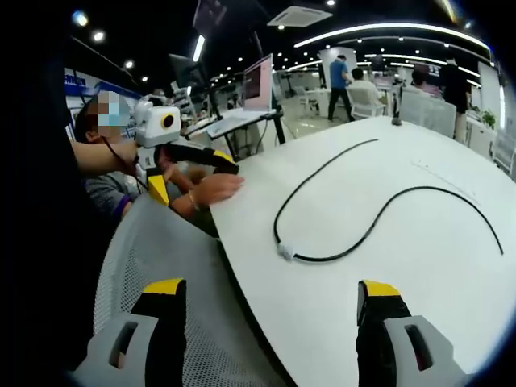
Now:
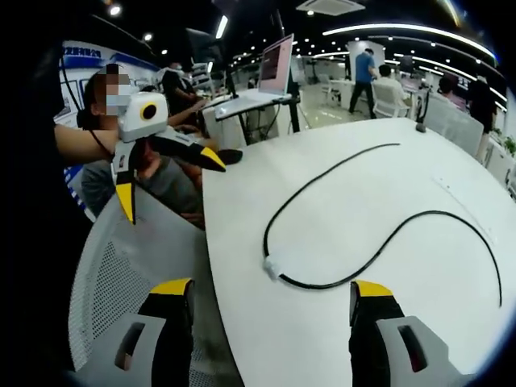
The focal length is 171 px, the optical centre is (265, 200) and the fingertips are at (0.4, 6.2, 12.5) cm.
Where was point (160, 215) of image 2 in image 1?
[174, 222]
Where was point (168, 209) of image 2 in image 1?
[179, 216]
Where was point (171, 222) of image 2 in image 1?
[184, 228]
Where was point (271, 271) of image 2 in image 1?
[286, 254]
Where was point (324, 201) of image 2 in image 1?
[319, 195]
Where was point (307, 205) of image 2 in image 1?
[305, 199]
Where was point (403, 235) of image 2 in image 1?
[393, 208]
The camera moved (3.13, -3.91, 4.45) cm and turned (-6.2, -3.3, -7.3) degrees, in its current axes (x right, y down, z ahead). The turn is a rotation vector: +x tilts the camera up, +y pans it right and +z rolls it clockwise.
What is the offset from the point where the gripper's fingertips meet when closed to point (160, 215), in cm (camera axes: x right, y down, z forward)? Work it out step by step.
Match in image 1: (174, 222)
Lens distortion: too large to triangulate
Depth: about 27.4 cm
Right of the camera: about -19.4 cm
Down from the camera: about 2.9 cm
From the fingertips = (right, down, depth) - fingertips = (-19.4, 2.9, 27.4) - (0.4, 6.2, 12.5) = (-19.8, -3.3, 14.9) cm
Between the fingers? no
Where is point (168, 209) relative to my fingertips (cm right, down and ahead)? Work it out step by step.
Match in image 1: (179, 216)
Lens distortion: too large to triangulate
Depth: about 30.3 cm
Right of the camera: about -19.3 cm
Down from the camera: about 1.8 cm
From the fingertips = (right, down, depth) - fingertips = (-19.3, 1.8, 30.3) - (0.4, 6.2, 12.5) = (-19.7, -4.4, 17.8) cm
Between the fingers? no
